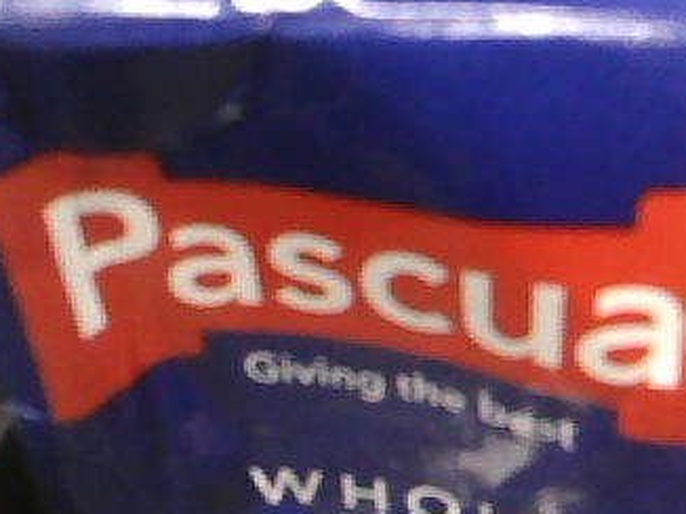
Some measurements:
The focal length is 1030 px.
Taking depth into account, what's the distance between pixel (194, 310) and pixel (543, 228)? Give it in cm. 2 centimeters
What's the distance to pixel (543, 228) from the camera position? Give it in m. 0.06 meters
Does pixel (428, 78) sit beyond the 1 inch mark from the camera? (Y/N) Y
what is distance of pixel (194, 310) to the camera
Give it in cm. 6 centimeters
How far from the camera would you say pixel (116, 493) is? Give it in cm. 8 centimeters
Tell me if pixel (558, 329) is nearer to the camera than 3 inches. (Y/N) Y
